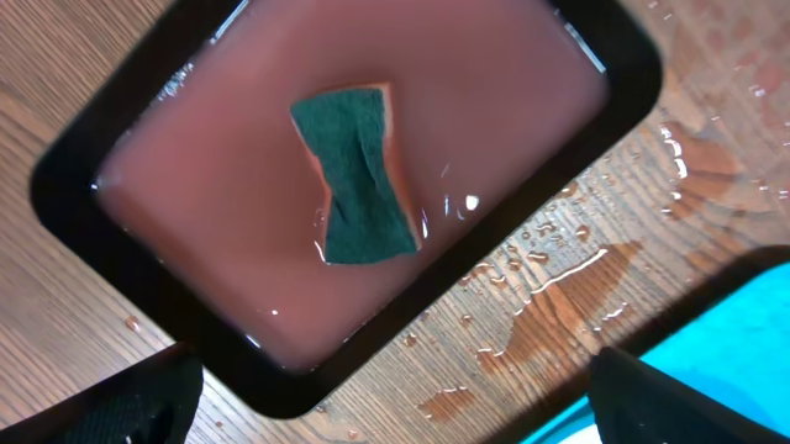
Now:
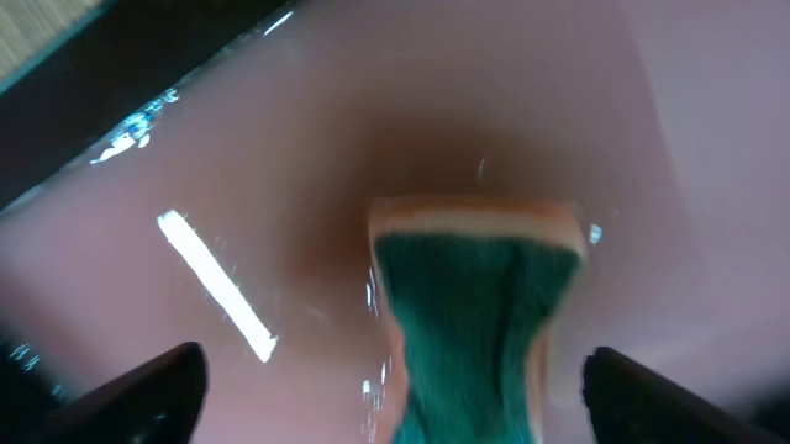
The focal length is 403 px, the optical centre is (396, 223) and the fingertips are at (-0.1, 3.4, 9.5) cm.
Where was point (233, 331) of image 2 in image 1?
[248, 202]
